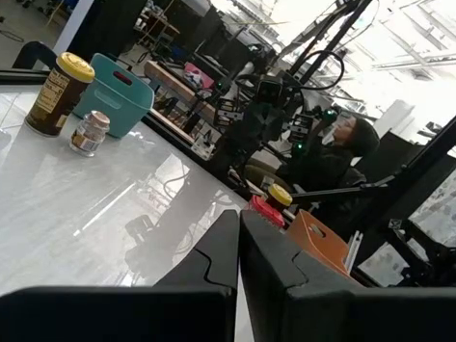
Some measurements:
How much approach distance remains between the fingertips and the yellow-lidded spice jar @ (71, 75)? No need to be exact. Answer: Around 13 in forward.
alignment move for the yellow-lidded spice jar @ (71, 75)? No need to be exact. Answer: 8 in left and 1 in up, roughly.
